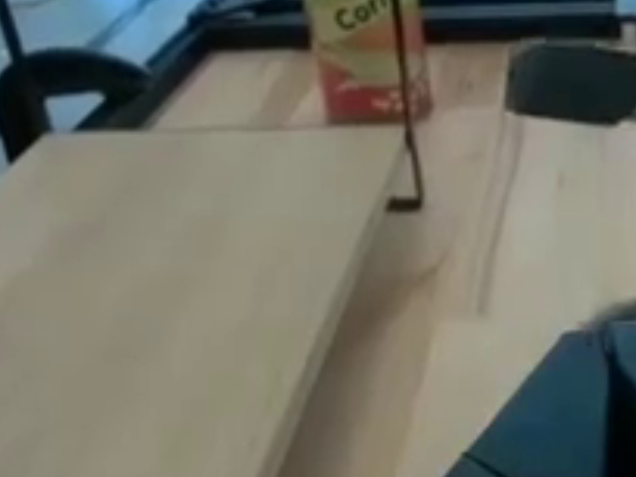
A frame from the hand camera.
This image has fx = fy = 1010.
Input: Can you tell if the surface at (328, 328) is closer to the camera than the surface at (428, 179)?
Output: yes
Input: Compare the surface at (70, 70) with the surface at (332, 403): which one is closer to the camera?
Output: the surface at (332, 403)
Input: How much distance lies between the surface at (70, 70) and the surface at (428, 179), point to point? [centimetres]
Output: 25.2 centimeters
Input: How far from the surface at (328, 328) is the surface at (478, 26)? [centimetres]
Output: 38.5 centimeters
